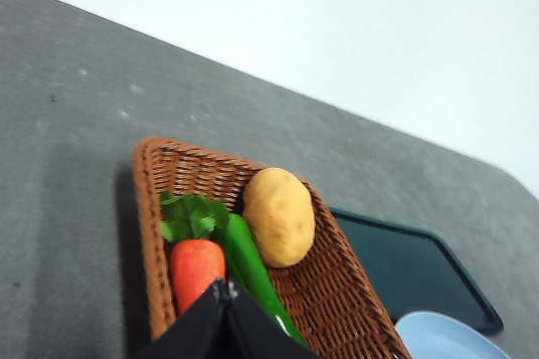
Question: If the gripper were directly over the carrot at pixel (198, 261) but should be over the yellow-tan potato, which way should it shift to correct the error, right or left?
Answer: right

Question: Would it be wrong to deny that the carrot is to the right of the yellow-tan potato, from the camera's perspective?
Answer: no

